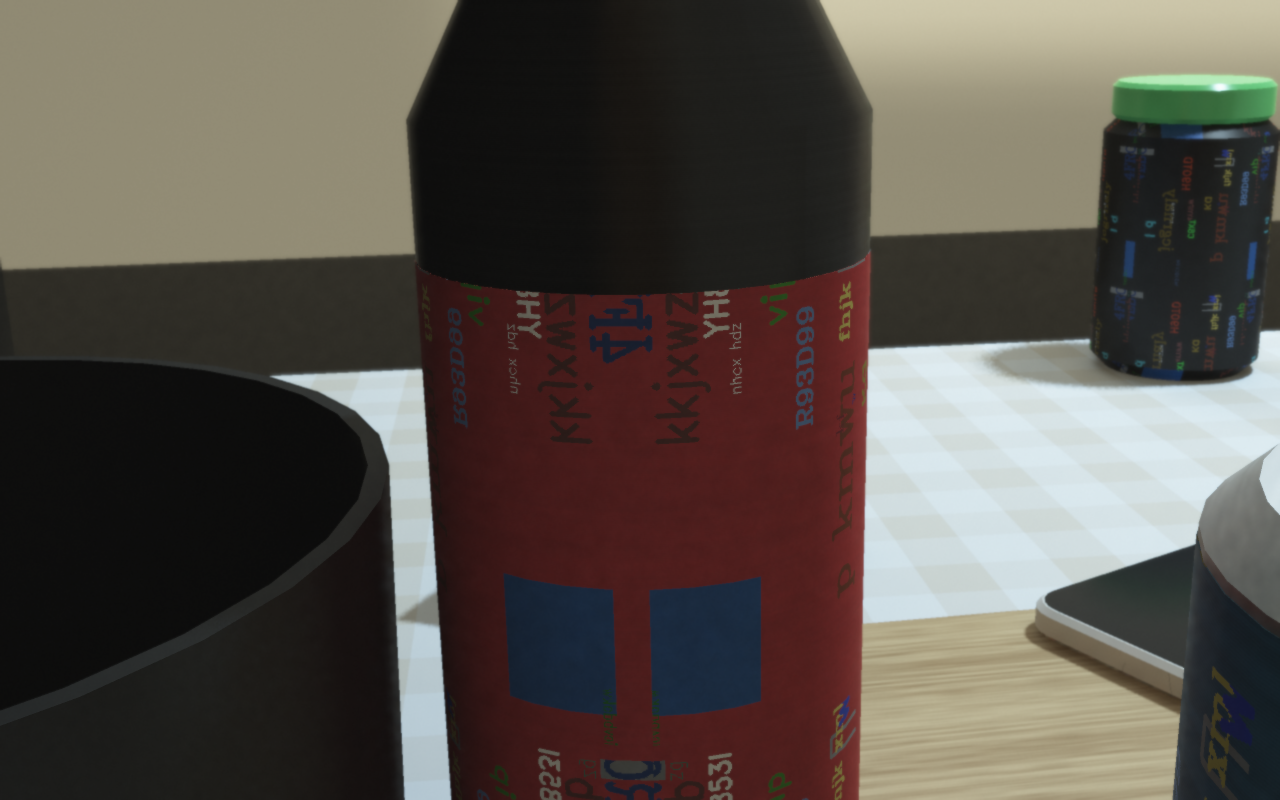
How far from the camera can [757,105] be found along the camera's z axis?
0.595ft

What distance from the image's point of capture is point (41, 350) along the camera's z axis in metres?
3.52

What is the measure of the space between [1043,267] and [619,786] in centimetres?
422.3

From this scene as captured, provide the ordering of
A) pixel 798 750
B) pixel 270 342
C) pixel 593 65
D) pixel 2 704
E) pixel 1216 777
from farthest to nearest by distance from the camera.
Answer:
pixel 270 342 → pixel 2 704 → pixel 798 750 → pixel 593 65 → pixel 1216 777

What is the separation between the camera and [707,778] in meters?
0.20

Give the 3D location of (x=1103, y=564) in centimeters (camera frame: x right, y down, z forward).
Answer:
(13.1, 4.6, 40.6)

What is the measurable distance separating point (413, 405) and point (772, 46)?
1.348ft

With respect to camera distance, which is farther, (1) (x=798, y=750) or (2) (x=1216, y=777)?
(1) (x=798, y=750)

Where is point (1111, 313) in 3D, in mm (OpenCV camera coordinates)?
(195, -36, 593)

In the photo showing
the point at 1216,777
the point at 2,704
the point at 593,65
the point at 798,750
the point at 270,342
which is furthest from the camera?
the point at 270,342

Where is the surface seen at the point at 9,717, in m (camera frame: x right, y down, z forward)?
(-0.059, 0.030, 0.136)

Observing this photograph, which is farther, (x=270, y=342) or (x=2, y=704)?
(x=270, y=342)

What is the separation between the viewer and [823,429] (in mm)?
199

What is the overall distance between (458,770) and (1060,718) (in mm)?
157

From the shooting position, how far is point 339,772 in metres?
0.18

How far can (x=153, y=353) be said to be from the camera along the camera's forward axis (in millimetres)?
3463

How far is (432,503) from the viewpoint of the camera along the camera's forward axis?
218 millimetres

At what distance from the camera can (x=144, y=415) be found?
0.882 feet

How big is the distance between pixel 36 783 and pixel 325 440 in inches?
4.08

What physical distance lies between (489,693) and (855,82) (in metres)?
0.10

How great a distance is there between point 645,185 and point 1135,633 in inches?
8.56

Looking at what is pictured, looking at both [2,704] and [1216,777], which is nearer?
[1216,777]

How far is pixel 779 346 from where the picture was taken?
190 mm
